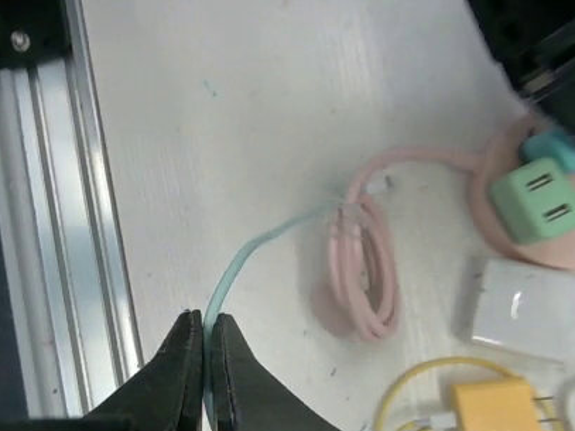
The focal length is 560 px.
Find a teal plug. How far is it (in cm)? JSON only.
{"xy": [536, 202], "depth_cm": 28.9}
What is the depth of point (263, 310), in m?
0.378
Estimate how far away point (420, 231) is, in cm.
36.4
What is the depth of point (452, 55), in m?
0.368
